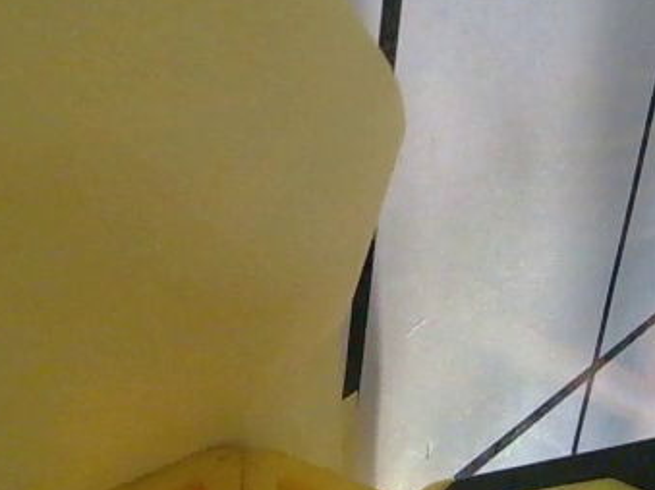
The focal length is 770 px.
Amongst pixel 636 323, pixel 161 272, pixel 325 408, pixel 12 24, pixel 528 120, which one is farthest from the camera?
pixel 636 323

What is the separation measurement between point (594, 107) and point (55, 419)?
11.7 centimetres

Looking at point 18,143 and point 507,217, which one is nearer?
point 18,143

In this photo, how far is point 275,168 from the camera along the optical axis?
8.3cm

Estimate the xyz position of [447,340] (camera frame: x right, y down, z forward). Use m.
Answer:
(0.020, 0.016, 0.132)

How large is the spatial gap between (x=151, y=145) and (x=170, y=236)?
0.40 inches

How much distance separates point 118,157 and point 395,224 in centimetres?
5.1

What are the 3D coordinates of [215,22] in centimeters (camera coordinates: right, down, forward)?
(-1.0, -2.1, 6.9)

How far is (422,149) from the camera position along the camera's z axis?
10.8cm

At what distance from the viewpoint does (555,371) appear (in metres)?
0.179

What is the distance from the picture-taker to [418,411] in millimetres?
132

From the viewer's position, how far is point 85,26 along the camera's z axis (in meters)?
0.059

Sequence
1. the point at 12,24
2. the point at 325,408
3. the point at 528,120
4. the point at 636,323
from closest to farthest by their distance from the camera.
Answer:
the point at 12,24 → the point at 325,408 → the point at 528,120 → the point at 636,323

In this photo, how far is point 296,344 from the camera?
0.315ft

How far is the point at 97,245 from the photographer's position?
0.068 m

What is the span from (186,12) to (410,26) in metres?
0.038

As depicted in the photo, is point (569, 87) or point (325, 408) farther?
point (569, 87)

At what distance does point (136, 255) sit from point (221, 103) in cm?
1.7

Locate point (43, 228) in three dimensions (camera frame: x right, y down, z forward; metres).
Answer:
(-0.024, -0.001, 0.062)

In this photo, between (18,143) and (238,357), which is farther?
(238,357)

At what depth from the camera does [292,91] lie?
81mm

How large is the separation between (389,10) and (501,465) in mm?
112

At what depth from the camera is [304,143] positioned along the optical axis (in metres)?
0.086
